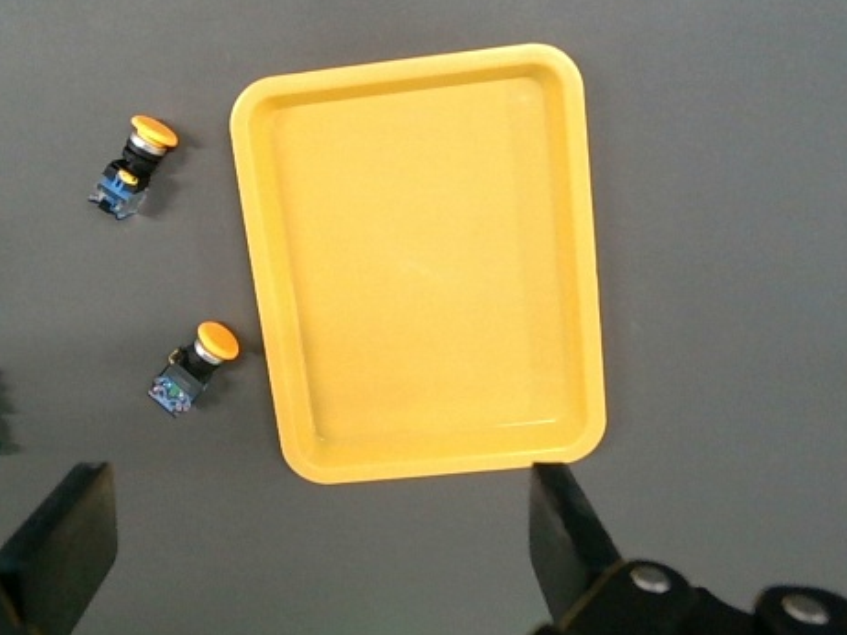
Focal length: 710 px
the yellow tray at (417,189) - width	0.265m
the yellow button at (217,340) distance to camera	0.579m
